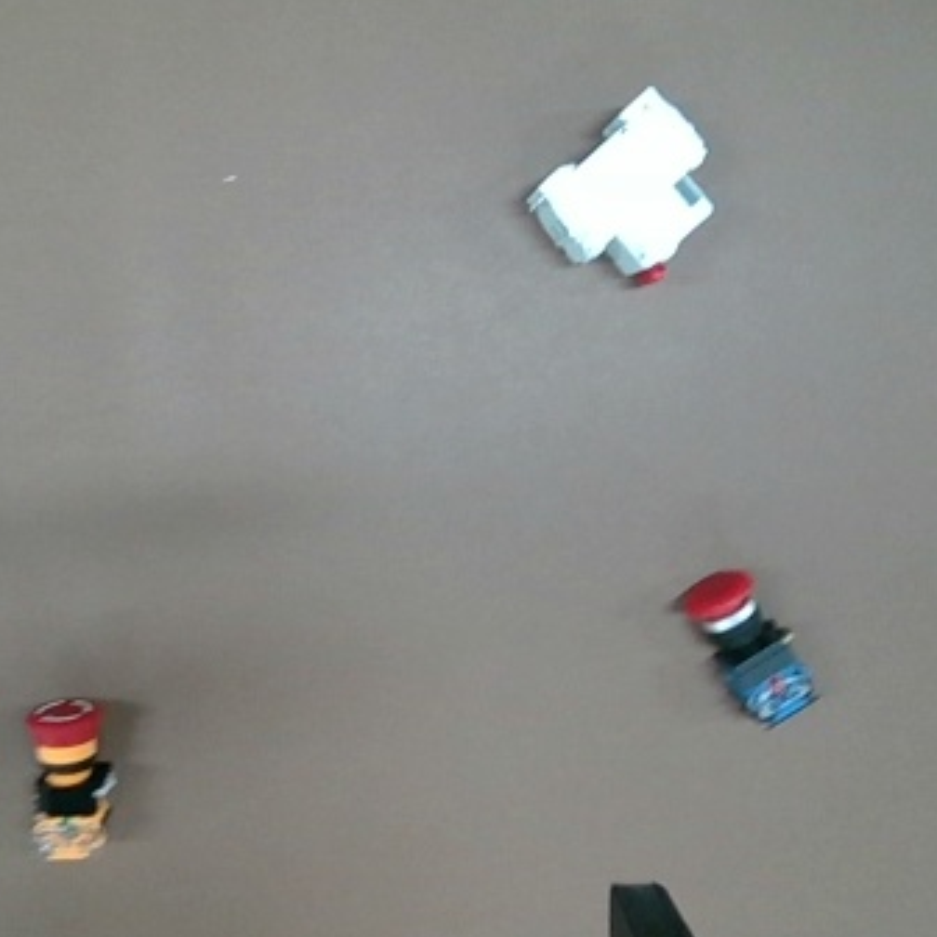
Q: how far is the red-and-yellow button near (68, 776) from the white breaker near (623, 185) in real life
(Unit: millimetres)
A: 403 millimeters
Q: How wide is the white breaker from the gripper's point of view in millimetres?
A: 85 millimeters
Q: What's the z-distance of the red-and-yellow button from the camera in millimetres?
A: 549 millimeters
